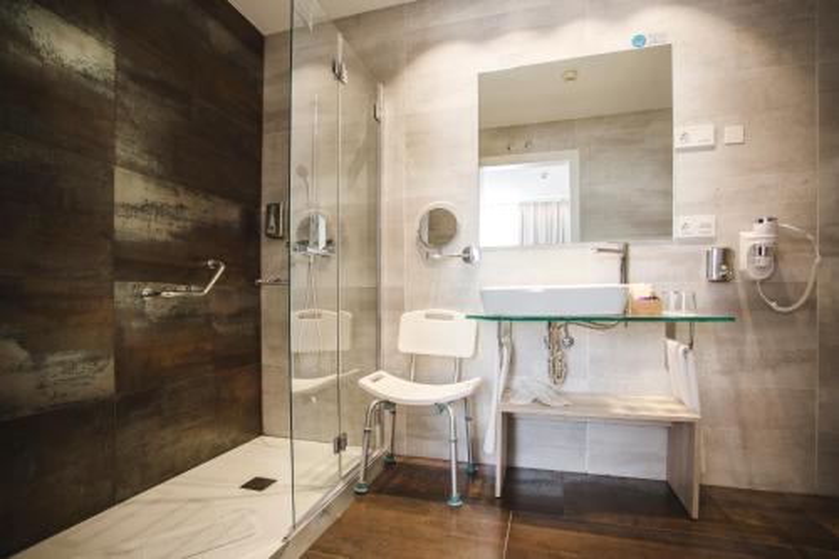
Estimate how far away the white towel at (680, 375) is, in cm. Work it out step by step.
Endpoints: (677, 340), (687, 407)
True span ≈ 28.9 cm
Span in pixels = √((687 - 677)² + (407 - 340)²) = 68 px
Focal length ≈ 400 px
Distance = focal length · true span / span in pixels = 400 · 28.9 / 68 = 170.0 cm
